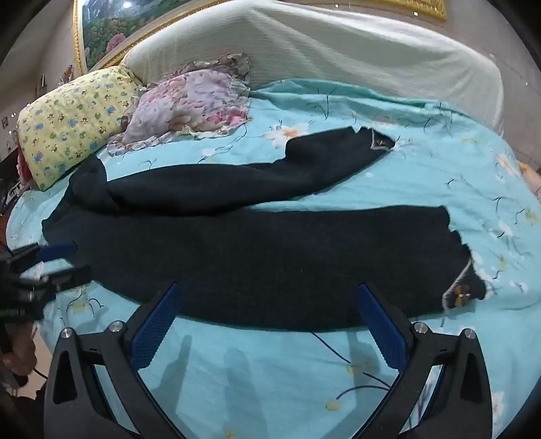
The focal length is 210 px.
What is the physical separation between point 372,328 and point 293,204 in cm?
16.2

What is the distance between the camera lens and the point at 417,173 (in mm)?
241

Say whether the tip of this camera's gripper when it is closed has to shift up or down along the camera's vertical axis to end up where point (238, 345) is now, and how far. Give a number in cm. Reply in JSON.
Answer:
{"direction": "down", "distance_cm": 5.1}

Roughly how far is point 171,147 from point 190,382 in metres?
0.475

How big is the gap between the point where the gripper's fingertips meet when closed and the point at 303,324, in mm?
42

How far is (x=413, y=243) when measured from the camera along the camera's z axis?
0.152 metres

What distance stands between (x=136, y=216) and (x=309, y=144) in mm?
272

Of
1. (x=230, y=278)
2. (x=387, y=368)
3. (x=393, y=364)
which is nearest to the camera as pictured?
(x=393, y=364)

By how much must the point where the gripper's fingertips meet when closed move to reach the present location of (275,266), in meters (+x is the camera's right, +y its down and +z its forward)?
(0.005, 0.000, 0.042)

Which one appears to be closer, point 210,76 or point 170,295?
point 170,295

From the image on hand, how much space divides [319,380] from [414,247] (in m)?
0.132

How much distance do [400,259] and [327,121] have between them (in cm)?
37.9

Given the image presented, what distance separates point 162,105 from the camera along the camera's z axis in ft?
1.544

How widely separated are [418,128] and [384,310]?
499 mm

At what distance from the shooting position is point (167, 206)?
0.802ft

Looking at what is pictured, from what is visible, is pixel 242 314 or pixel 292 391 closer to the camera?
pixel 292 391

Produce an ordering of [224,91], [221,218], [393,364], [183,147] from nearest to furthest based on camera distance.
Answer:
[393,364]
[221,218]
[183,147]
[224,91]

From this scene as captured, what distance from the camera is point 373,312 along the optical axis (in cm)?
8.7

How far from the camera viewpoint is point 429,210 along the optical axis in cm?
16.2

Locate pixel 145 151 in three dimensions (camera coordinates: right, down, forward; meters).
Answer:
(-0.319, -0.188, 0.456)

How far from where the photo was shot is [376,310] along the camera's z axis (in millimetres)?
83

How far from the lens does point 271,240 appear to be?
0.193 meters

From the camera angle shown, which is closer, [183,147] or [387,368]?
[387,368]

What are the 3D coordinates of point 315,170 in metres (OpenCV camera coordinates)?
(0.061, -0.067, 0.255)

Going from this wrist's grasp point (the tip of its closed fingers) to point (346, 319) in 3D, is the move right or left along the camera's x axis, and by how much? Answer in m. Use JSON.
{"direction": "right", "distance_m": 0.054}

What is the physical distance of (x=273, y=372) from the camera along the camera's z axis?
111 millimetres

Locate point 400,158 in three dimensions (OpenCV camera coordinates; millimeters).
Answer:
(209, -102, 271)
